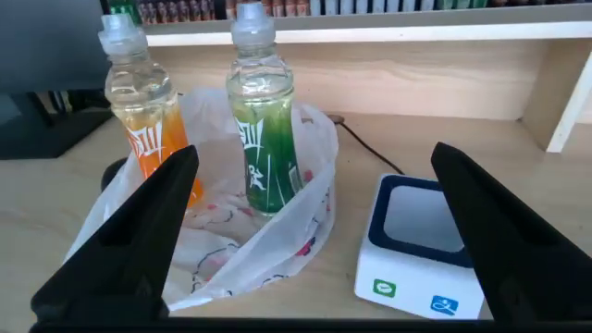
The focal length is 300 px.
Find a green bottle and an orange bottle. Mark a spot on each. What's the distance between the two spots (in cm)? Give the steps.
Green bottle: pixel (264, 120), depth ~ 32.0 cm
Orange bottle: pixel (148, 120), depth ~ 33.6 cm
Difference across the image ~ 13.1 cm
Depth difference = 33.6 - 32.0 = 1.6 cm
Distance = sqrt(difference across the image**2 + depth difference**2) = sqrt(13.1**2 + 1.6**2) = 13.2 cm
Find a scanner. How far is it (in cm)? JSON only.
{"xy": [421, 250], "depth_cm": 27.3}
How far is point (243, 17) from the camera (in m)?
0.28
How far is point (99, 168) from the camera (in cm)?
56.4
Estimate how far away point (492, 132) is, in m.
0.56
